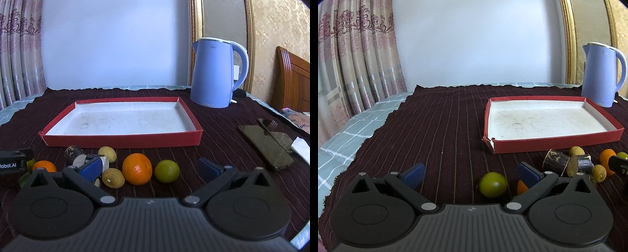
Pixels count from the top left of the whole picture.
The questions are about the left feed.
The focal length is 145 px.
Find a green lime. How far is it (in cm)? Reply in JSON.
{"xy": [167, 170], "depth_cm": 18.0}
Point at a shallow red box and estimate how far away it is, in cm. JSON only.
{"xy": [120, 140], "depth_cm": 24.4}
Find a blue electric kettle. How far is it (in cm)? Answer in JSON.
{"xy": [215, 72], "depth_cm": 41.4}
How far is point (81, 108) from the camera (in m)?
0.405
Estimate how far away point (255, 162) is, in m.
0.205
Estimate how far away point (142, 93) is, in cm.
57.6
